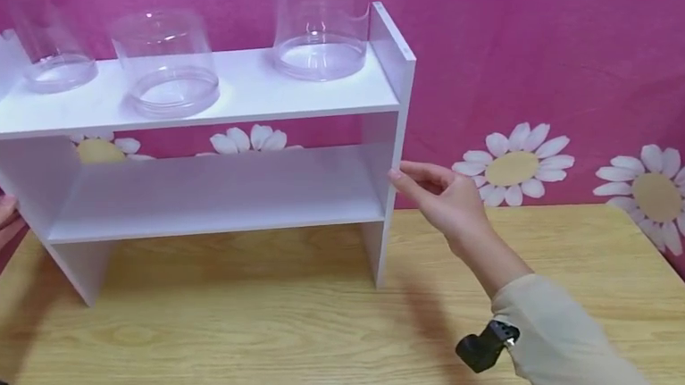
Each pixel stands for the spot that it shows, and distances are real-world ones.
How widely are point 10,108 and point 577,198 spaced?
80.6 cm

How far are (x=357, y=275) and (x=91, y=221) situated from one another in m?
0.374

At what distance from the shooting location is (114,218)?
20.75 inches

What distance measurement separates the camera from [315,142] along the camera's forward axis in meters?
0.649

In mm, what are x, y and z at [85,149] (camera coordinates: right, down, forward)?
(-368, -66, 599)

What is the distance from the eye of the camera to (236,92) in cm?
42.8

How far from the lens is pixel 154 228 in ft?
1.717

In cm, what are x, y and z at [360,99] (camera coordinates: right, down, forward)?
(1.6, -9.8, 42.4)

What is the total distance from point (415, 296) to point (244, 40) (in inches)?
17.69

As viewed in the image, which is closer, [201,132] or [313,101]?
[313,101]

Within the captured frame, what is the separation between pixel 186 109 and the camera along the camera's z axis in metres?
0.405

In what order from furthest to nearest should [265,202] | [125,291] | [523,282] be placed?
[125,291], [265,202], [523,282]

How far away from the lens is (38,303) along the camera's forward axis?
2.026ft

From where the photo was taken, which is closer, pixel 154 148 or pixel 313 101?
pixel 313 101

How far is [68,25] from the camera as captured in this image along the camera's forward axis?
0.419m

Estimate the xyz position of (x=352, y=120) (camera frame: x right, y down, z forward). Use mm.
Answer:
(14, -116, 647)

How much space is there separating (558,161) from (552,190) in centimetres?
6.7

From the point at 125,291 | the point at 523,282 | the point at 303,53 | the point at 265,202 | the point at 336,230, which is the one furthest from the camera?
the point at 336,230

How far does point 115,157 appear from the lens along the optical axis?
23.91 inches

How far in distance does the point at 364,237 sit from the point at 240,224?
25.1 centimetres

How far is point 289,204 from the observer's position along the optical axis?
0.562 m

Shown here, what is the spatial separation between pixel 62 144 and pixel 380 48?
1.577ft
